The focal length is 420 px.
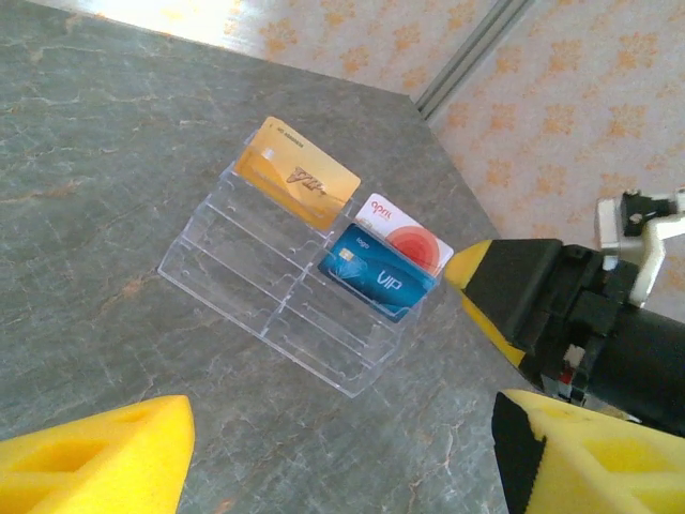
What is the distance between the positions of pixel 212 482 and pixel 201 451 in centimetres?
2.1

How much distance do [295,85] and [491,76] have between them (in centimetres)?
35.9

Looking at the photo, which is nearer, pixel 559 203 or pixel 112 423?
pixel 112 423

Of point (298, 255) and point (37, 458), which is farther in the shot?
point (298, 255)

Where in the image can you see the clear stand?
[241, 272]

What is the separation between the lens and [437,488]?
0.361m

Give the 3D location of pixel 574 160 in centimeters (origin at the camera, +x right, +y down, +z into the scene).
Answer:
(36.2, -15.0, 63.8)

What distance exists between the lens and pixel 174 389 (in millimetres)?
294

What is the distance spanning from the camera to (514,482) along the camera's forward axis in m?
0.084

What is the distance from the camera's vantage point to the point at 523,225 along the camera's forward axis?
70.4 cm

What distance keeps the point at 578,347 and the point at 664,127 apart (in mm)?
500

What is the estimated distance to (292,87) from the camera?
600mm

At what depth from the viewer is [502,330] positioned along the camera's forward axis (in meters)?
0.219

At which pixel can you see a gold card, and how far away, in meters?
[295,177], 0.348 meters

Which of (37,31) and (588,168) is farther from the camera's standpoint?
(588,168)

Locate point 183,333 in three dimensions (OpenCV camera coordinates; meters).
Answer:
(-0.117, 0.058, 0.320)

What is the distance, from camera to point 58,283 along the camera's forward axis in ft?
0.963

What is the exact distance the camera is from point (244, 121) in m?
0.500
